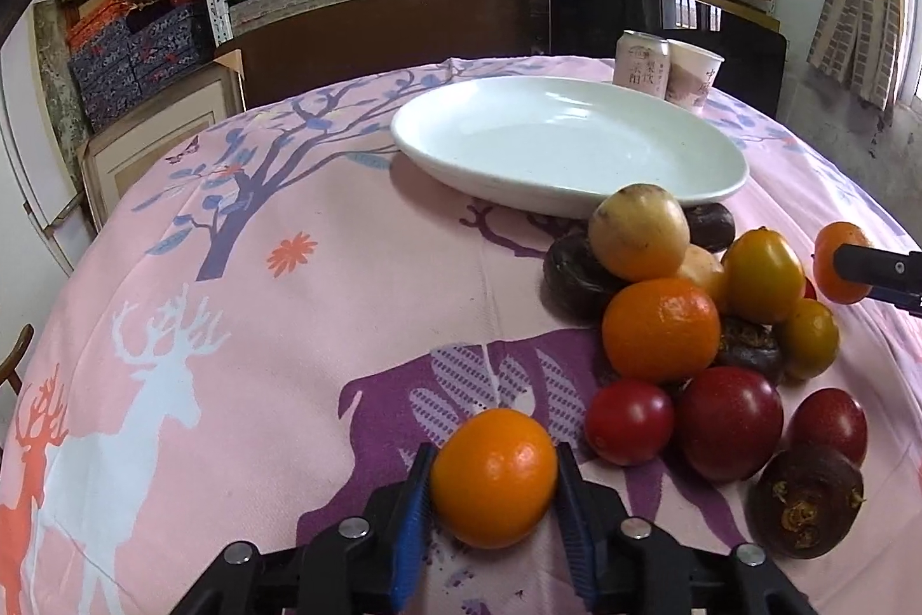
Operator: Measure the width of the small smooth orange citrus fruit seen at (x=494, y=477) from the image.
Robot: 3.3 cm
Operator: the small smooth orange citrus fruit seen at (x=494, y=477) or the pink printed tablecloth seen at (x=245, y=334) nearer to camera
Robot: The small smooth orange citrus fruit
Operator: Please report the distance between the lens and the shallow white oval ceramic dish seen at (x=474, y=112).
Robot: 28.5 cm
